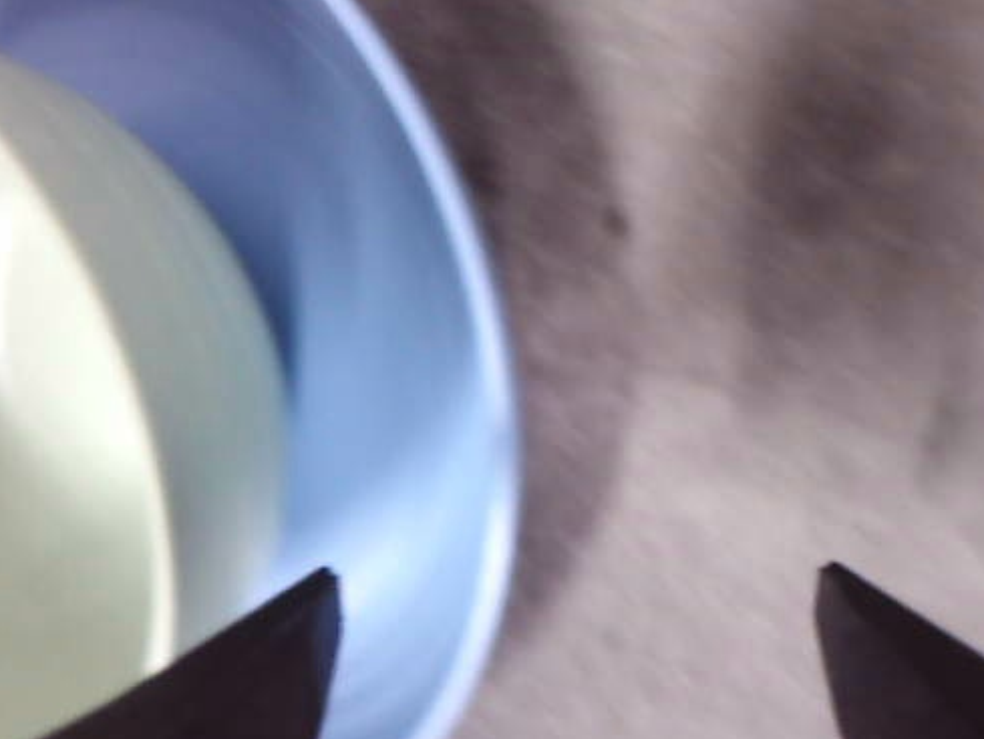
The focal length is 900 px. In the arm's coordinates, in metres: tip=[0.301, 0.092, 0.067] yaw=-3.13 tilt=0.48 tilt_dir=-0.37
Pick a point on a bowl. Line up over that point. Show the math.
Bowl: at (35, 401)
Spot straight below the gripper: (683, 503)
Gap right in the image ≈ -0.149 m
Gap up in the image ≈ 0.005 m
Image right, in the arm's axes = (cos(yaw), sin(yaw)) = (cos(-3.13), sin(-3.13)) = (-1.000, -0.012)
Image up, in the arm's axes = (-sin(yaw), cos(yaw)) = (0.012, -1.000)
Move = gap right · image right + gap up · image up = -0.149 · (-1.000, -0.012) + 0.005 · (0.012, -1.000) = (0.149, -0.003) m
Goal = tip + move = (0.301, 0.092) + (0.149, -0.003) = (0.450, 0.089) m
Distance to move = √(0.149² + (-0.003)²) = 0.149 m
Lined up before moving (within 0.02 m)? 0.149 ≥ 0.02, so no
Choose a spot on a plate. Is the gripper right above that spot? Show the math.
Plate: at (399, 401)
Spot straight below the gripper: (683, 503)
Gap right in the image ≈ -0.055 m
Gap up in the image ≈ 0.014 m
Image right, in the arm's axes = (cos(yaw), sin(yaw)) = (cos(-3.13), sin(-3.13)) = (-1.000, -0.012)
Image up, in the arm's axes = (-sin(yaw), cos(yaw)) = (0.012, -1.000)
Move = gap right · image right + gap up · image up = -0.055 · (-1.000, -0.012) + 0.014 · (0.012, -1.000) = (0.055, -0.013) m
Goal = tip + move = (0.301, 0.092) + (0.055, -0.013) = (0.356, 0.079) m
Distance to move = √(0.055² + (-0.013)²) = 0.057 m
Lined up (within 0.02 m)? 0.057 ≥ 0.02, so no
